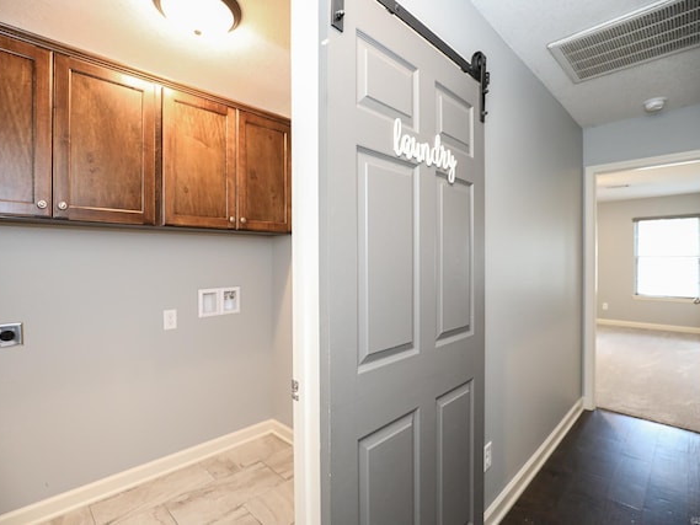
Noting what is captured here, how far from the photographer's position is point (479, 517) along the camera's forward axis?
5.38 ft

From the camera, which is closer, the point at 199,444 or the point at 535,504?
the point at 535,504

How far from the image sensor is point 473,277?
156 cm

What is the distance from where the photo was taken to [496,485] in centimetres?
188

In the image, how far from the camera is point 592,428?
294 cm

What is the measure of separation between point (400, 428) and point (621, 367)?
4.74 metres

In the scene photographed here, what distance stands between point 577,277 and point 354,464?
9.69 feet

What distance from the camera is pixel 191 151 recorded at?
80.4 inches

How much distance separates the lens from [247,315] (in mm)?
2707

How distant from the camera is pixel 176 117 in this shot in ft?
6.51

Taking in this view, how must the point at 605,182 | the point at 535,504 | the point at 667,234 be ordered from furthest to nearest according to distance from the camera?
the point at 667,234 > the point at 605,182 > the point at 535,504

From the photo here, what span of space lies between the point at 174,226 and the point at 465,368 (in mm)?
1744

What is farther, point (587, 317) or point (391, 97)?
point (587, 317)

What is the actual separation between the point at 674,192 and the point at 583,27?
6426mm

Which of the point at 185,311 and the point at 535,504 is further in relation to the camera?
the point at 185,311

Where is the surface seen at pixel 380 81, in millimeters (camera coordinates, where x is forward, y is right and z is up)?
(1111, 96, 574)

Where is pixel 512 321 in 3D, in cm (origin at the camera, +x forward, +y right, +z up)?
(202, 92, -34)

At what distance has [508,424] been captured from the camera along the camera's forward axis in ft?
6.57

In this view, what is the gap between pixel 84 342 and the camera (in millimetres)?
1941

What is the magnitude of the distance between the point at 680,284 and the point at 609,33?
6.95m

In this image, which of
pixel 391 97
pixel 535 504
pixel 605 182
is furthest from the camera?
pixel 605 182

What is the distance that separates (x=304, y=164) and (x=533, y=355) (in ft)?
6.68

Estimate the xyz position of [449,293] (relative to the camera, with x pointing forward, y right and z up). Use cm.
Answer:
(142, 40, -12)
